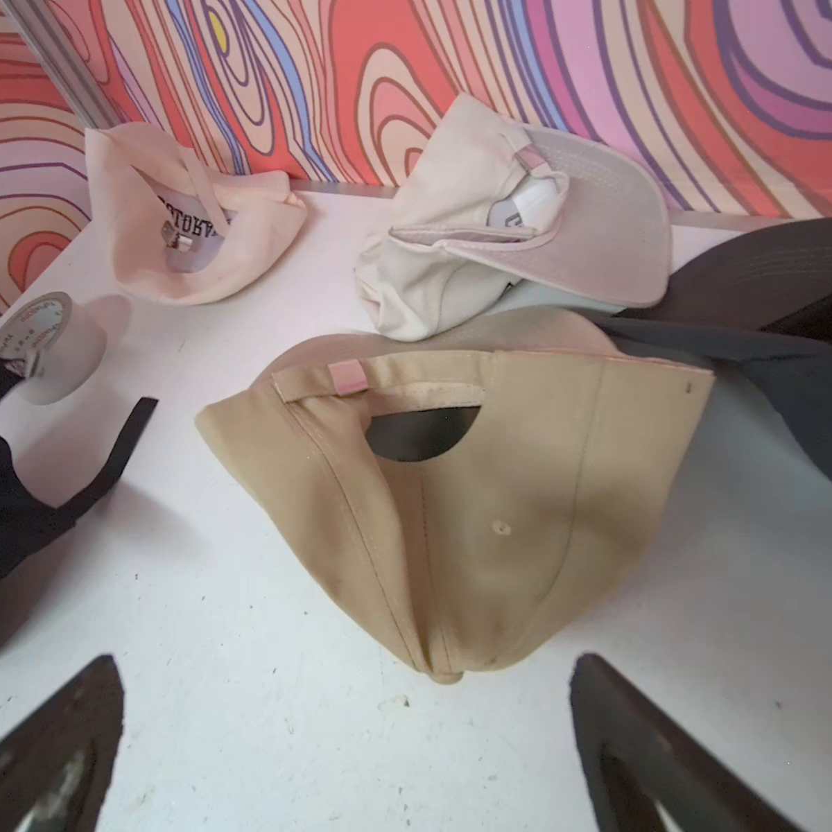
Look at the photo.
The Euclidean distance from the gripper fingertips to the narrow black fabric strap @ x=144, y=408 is 36.3 centimetres.
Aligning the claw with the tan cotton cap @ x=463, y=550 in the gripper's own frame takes 5.6 centimetres to the right and 7.5 centimetres down.
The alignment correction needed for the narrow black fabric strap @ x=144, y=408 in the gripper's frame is 18.2 centimetres to the left and 8.8 centimetres down.
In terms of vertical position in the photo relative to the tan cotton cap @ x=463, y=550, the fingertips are further down.
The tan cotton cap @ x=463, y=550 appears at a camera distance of 23.7 centimetres.
